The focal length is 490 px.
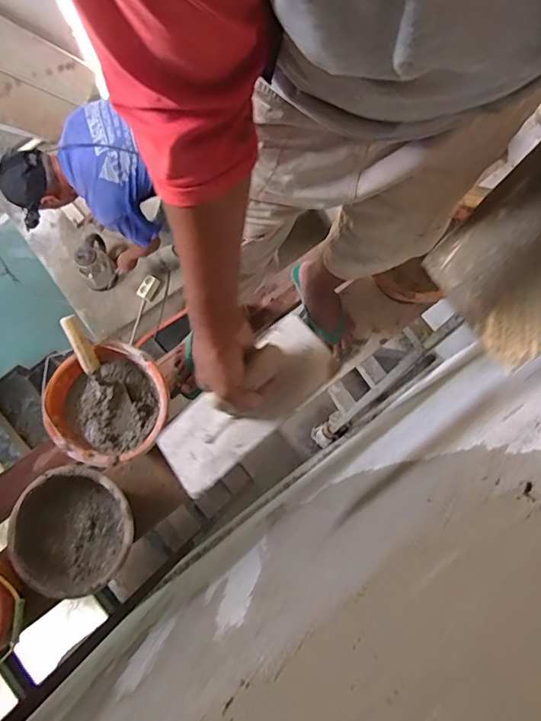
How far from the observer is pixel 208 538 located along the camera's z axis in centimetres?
216.6

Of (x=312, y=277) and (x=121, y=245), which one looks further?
(x=121, y=245)

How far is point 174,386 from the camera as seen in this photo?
3.744 feet

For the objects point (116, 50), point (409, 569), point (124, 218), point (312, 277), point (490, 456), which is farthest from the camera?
point (124, 218)

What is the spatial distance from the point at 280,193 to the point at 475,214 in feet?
0.93

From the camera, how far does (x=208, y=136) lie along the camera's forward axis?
396 millimetres

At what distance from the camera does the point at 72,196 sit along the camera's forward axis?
1.63 metres

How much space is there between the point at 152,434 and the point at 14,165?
1.07 meters

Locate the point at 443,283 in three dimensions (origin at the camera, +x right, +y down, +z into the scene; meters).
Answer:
(0.246, -0.109, 0.688)

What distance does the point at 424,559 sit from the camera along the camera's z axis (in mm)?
381

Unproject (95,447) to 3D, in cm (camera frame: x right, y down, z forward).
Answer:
(-37.1, 18.3, 103.0)

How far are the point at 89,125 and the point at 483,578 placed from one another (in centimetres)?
160.8

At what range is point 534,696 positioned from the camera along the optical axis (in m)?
0.19

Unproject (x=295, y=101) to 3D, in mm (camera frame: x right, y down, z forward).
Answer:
(24, -247, 464)

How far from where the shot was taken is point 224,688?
1.422 ft

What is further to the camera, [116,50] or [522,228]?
[522,228]

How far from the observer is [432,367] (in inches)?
93.72

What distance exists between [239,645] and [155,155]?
1.628 feet

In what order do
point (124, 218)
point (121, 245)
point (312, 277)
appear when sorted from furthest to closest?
point (121, 245) → point (124, 218) → point (312, 277)

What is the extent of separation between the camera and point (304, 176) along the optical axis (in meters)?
0.58

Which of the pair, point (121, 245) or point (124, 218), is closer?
point (124, 218)

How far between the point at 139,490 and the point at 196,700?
2.270 feet

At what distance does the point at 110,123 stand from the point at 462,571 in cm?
153.4
